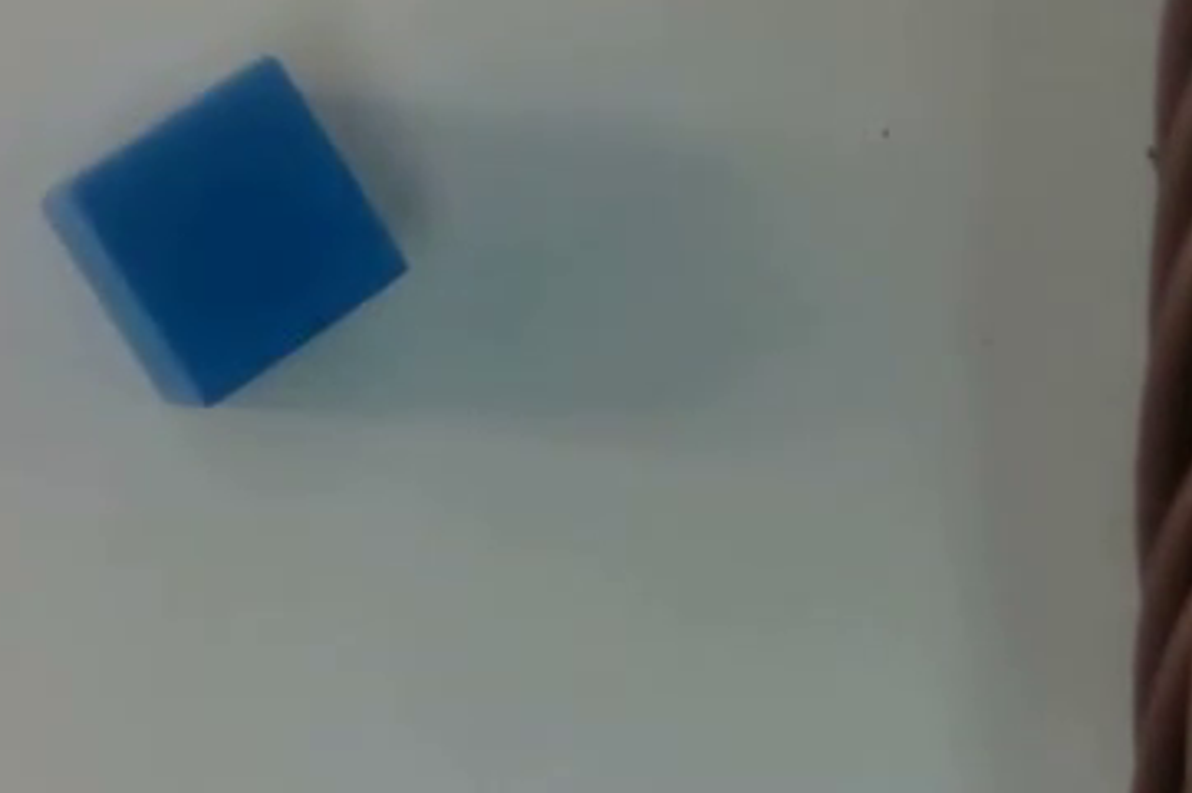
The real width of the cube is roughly 3.4 centimeters.
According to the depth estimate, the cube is 24.2 centimeters from the camera.
